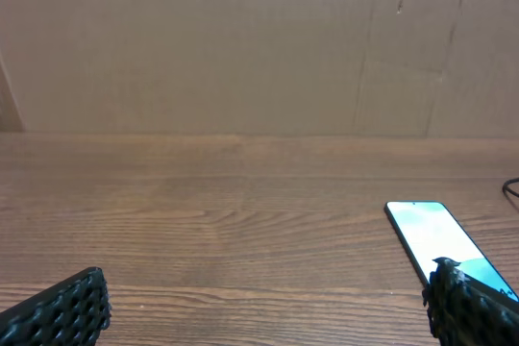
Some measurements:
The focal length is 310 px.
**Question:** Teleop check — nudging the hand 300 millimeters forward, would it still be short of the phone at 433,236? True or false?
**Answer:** false

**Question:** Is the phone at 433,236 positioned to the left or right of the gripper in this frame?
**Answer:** Going by the photo, right.

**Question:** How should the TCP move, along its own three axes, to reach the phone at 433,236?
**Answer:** Move the gripper 197 millimeters to the right, 145 millimeters down and 212 millimeters forward.

